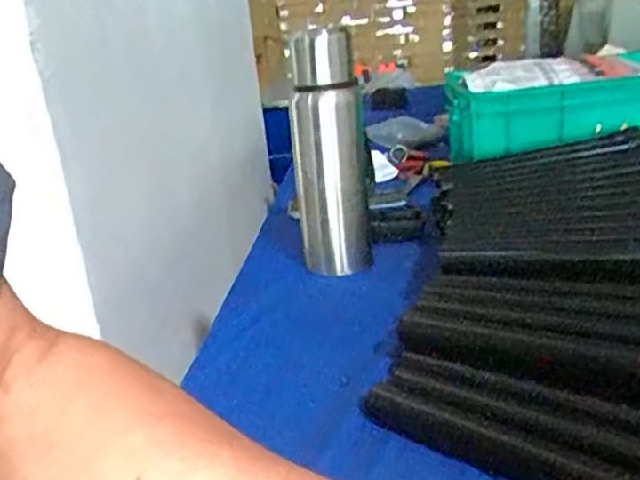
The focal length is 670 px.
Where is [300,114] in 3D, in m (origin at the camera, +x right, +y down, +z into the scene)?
(-0.019, -0.119, 0.631)

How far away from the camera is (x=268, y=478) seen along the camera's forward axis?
288mm

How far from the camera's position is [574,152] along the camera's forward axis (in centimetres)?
76.2

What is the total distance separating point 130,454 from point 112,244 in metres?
1.127

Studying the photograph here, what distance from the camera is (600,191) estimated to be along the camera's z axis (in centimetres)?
76.3

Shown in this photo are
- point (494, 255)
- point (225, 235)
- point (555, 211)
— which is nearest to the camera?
point (494, 255)

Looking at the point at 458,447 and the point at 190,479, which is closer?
the point at 190,479

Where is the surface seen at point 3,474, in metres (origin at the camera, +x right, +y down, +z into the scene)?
(-0.142, 0.105, 0.299)

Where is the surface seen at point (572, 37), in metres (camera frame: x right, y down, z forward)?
(0.842, -0.673, 2.222)

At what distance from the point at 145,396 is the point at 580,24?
2.225 meters

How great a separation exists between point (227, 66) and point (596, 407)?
127.7 centimetres

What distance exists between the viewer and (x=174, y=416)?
0.311 m

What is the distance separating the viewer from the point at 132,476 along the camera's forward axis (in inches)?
11.37

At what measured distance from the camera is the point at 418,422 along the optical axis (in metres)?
0.407

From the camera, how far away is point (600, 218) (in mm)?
795

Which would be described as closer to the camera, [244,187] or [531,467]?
[531,467]

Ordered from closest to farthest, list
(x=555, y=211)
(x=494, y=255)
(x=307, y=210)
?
(x=494, y=255)
(x=307, y=210)
(x=555, y=211)

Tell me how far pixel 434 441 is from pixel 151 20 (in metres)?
0.972

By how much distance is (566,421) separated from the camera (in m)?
0.377

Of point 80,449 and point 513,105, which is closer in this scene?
point 80,449

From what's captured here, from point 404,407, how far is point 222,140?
115.9 centimetres

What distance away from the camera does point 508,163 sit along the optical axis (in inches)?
31.17

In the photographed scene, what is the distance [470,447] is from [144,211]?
43.15 inches
